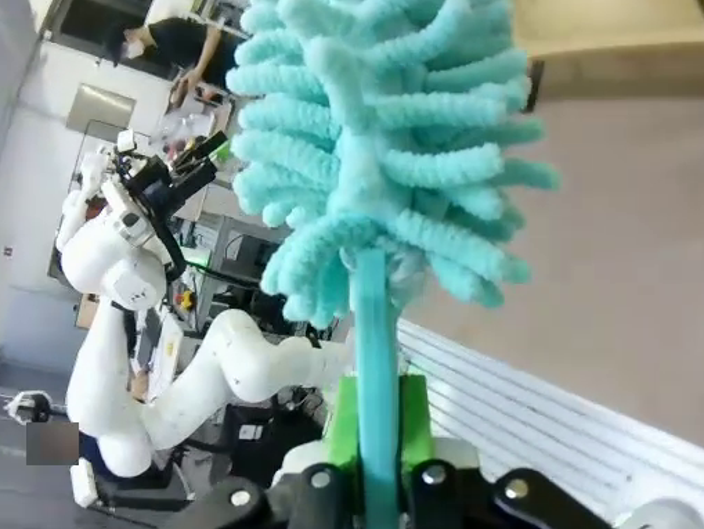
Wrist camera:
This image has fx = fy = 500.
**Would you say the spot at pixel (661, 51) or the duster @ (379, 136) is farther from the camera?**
The spot at pixel (661, 51) is farther.

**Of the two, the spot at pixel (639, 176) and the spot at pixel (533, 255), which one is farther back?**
The more distant is the spot at pixel (533, 255).

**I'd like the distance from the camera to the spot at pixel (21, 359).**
558.2 centimeters or so.

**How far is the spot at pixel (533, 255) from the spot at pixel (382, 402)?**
It's about 68.6 centimeters.

